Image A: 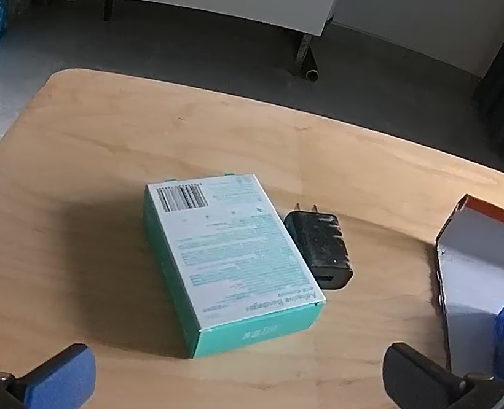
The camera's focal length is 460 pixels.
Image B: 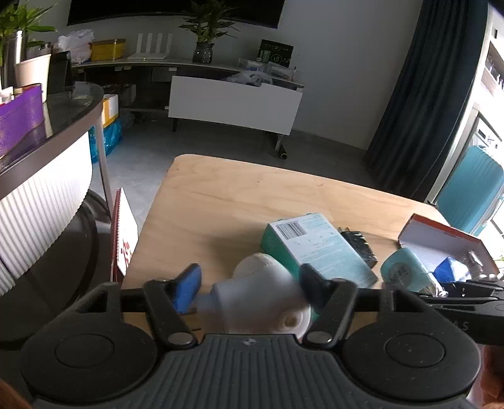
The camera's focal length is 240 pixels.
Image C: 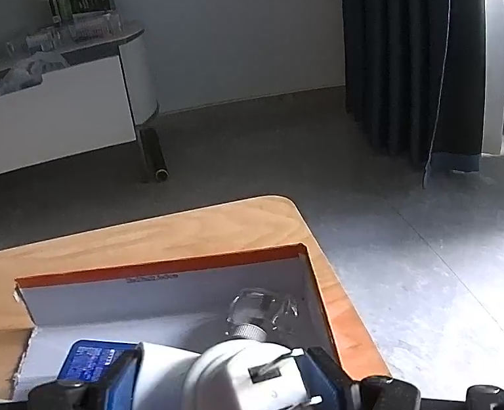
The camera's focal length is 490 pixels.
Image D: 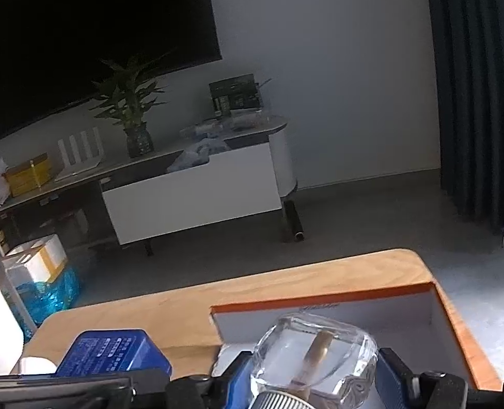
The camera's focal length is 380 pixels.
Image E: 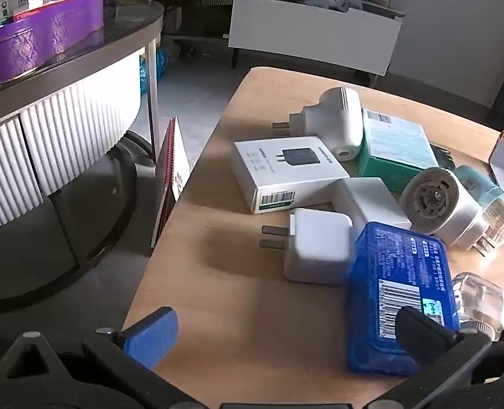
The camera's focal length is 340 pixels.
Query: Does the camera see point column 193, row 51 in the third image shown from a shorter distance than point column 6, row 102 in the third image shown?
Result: No
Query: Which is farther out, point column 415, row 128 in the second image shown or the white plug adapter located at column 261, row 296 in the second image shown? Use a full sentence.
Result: For point column 415, row 128 in the second image shown versus the white plug adapter located at column 261, row 296 in the second image shown, the deeper object is point column 415, row 128 in the second image shown.
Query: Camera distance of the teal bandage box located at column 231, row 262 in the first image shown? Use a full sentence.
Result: Relative to the camera, the teal bandage box located at column 231, row 262 in the first image shown sits at a depth of 22.7 cm.
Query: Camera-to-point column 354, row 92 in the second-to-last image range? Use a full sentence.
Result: In camera coordinates, point column 354, row 92 in the second-to-last image has a depth of 155.0 cm.
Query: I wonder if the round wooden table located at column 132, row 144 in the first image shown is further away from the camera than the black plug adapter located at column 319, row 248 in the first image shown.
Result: Yes
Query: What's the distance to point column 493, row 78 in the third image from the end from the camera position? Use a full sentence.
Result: Point column 493, row 78 in the third image from the end has a depth from the camera of 117.8 cm.
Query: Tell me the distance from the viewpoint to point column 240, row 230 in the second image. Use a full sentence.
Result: From where the picture was taken, point column 240, row 230 in the second image is about 24.5 cm away.
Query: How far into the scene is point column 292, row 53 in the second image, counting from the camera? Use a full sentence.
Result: Along the camera's viewing axis, point column 292, row 53 in the second image is 114.1 cm out.
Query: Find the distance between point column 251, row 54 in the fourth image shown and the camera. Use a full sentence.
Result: The distance from the camera to point column 251, row 54 in the fourth image shown is 152.2 cm.
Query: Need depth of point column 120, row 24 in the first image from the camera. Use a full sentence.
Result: Point column 120, row 24 in the first image has a depth from the camera of 127.1 cm.
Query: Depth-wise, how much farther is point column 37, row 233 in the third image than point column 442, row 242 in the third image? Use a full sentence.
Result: Measured from the camera, point column 37, row 233 in the third image sits behind point column 442, row 242 in the third image by 19.4 cm.
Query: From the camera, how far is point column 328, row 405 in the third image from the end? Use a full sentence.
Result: Measured from the camera, point column 328, row 405 in the third image from the end is 10.4 cm away.
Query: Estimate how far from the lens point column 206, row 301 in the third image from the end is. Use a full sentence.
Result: The range from the camera to point column 206, row 301 in the third image from the end is 36.2 cm.
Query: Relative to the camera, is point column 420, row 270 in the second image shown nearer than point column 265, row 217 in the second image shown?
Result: Yes
